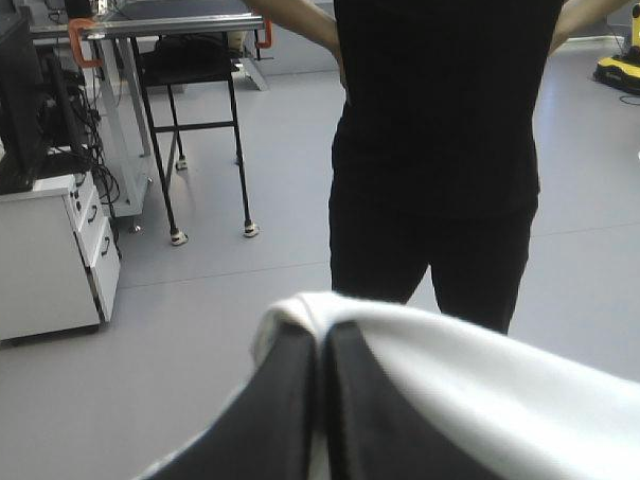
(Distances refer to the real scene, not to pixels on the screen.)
The segment joining point (6, 317) and point (192, 188) has a length of 1.5 metres.
The camera is separated from point (464, 91) by 0.7 metres.
Between point (408, 117) and point (6, 317), the one that comes first in depth is point (408, 117).
